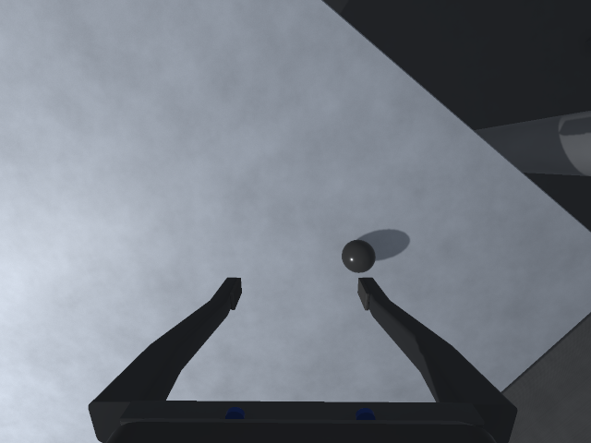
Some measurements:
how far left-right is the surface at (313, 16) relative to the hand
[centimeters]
right: 1.4 centimeters
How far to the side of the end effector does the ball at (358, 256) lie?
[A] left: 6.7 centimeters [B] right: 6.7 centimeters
B
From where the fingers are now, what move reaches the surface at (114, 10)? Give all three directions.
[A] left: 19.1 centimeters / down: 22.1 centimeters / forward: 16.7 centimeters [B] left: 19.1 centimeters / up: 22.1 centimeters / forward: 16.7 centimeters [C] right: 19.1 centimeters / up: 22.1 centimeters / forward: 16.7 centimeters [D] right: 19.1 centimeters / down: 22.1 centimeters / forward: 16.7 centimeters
B
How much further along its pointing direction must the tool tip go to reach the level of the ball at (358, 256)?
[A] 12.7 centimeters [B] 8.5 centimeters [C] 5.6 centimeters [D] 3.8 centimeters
A
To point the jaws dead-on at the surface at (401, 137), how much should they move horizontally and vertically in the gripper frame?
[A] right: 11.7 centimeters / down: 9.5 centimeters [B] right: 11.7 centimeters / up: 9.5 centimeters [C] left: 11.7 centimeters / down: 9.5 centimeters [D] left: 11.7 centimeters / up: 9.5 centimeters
B
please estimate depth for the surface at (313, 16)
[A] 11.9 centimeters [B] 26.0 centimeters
B
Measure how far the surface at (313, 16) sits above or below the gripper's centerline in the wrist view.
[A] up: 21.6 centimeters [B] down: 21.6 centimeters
A
